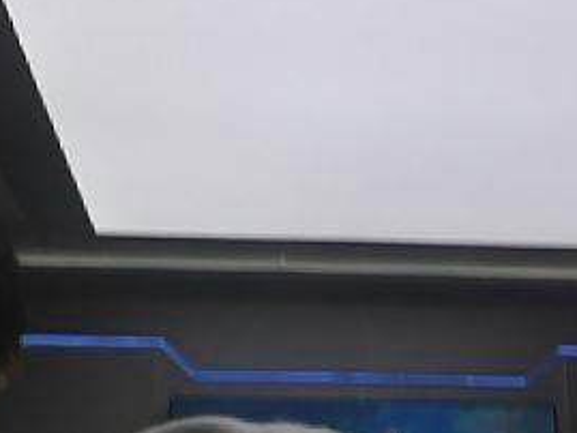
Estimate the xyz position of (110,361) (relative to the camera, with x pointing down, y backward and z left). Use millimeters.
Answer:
(172, -1250, 211)

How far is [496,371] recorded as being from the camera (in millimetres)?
1282

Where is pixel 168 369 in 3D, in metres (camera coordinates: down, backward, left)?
(0.182, -1.247, 0.142)

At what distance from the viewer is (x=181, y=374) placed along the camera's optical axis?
1.251 meters

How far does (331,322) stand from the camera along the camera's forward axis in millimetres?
1289

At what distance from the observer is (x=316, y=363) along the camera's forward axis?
4.157 feet

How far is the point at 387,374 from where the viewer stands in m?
1.269

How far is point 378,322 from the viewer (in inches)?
50.95

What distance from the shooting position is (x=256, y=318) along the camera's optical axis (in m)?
1.284

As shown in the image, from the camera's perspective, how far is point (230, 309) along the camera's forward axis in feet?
4.217

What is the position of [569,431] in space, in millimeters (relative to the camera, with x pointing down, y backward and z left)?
(251, -1228, -327)

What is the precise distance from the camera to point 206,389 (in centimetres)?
124.4
